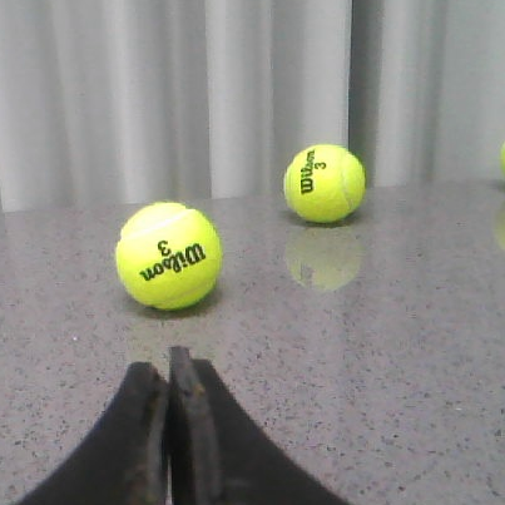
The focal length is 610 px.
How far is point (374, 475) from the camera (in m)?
0.24
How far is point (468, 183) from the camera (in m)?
0.62
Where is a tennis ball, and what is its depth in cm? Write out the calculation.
Location: (168, 256)
Edge pixels: (114, 256), (222, 256)
Span in the image = 222 - 114 = 108 px
Real span ≈ 6.7 cm
Distance from the camera = focal length · real span / span in the image = 610 · 6.7 / 108 = 37.8 cm
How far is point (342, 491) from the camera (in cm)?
23.1
